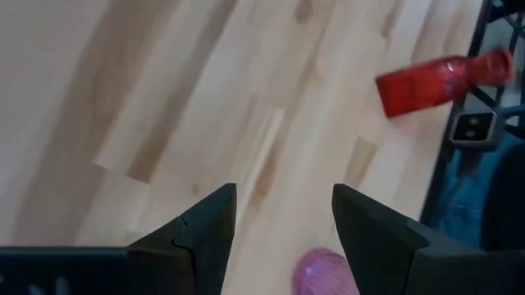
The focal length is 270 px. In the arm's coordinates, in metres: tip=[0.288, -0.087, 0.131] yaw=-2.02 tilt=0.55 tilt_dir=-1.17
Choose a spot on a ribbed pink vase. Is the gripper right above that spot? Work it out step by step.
Ribbed pink vase: at (323, 278)
Where the gripper would land: (216, 179)
Gap right in the image ≈ 0.096 m
Gap up in the image ≈ -0.093 m
Image right, in the arm's axes = (cos(yaw), sin(yaw)) = (cos(-2.02), sin(-2.02)) = (-0.434, -0.901)
Image up, in the arm's axes = (-sin(yaw), cos(yaw)) = (0.901, -0.434)
Move = gap right · image right + gap up · image up = 0.096 · (-0.434, -0.901) + (-0.093) · (0.901, -0.434) = (-0.125, -0.046) m
Goal = tip + move = (0.288, -0.087) + (-0.125, -0.046) = (0.163, -0.133) m
Length of the move = √((-0.125)² + (-0.046)²) = 0.133 m
Lined up (within 0.02 m)? 0.133 ≥ 0.02, so no
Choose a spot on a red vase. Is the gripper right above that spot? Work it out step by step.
Red vase: at (420, 87)
Where the gripper would land: (216, 179)
Gap right in the image ≈ 0.201 m
Gap up in the image ≈ 0.094 m
Image right, in the arm's axes = (cos(yaw), sin(yaw)) = (cos(-2.02), sin(-2.02)) = (-0.434, -0.901)
Image up, in the arm's axes = (-sin(yaw), cos(yaw)) = (0.901, -0.434)
Move = gap right · image right + gap up · image up = 0.201 · (-0.434, -0.901) + 0.094 · (0.901, -0.434) = (-0.003, -0.222) m
Goal = tip + move = (0.288, -0.087) + (-0.003, -0.222) = (0.285, -0.309) m
Length of the move = √((-0.003)² + (-0.222)²) = 0.222 m
Lined up (within 0.02 m)? 0.222 ≥ 0.02, so no
